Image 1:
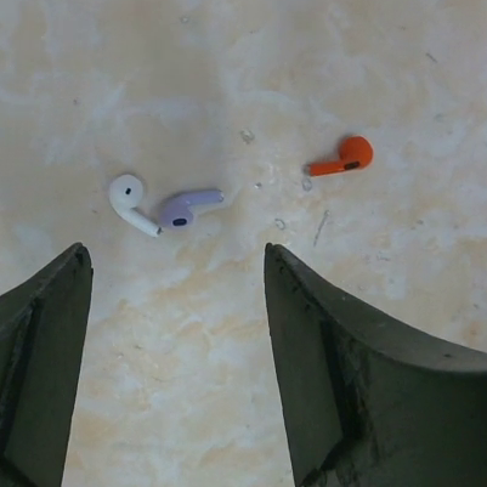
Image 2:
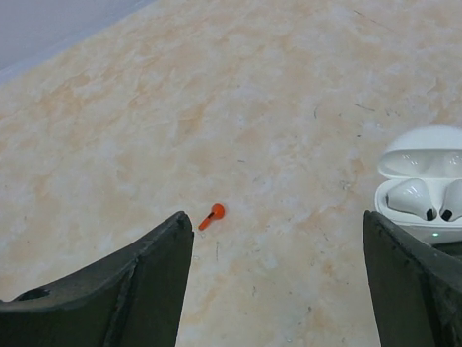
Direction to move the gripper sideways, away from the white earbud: left.
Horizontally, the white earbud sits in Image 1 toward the left.
